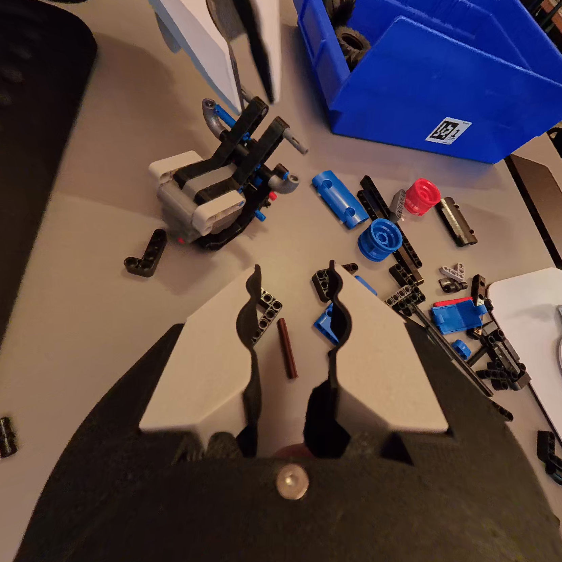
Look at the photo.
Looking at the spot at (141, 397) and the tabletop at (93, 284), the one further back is the tabletop at (93, 284).
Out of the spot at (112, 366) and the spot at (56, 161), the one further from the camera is the spot at (56, 161).
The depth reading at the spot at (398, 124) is 0.284 meters.
